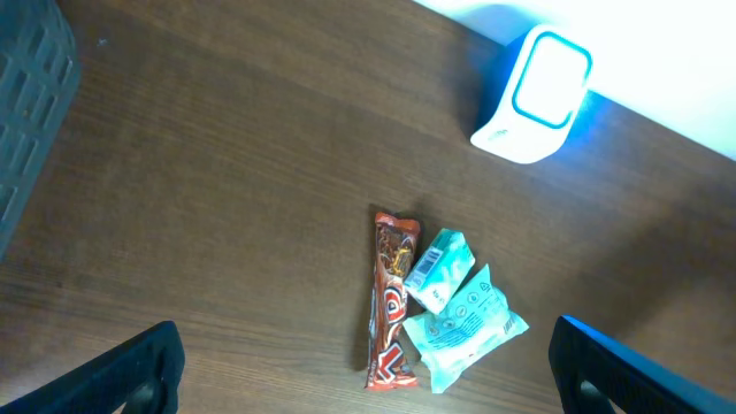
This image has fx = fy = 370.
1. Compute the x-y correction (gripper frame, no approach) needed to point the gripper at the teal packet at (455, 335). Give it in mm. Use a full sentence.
To center the teal packet at (455, 335) on the tool axis, the gripper moves 87 millimeters right and 207 millimeters down.
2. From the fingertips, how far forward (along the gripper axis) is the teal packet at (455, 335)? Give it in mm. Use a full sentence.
Measured along the approach axis, the fingertips are short of the teal packet at (455, 335) by 210 millimeters.
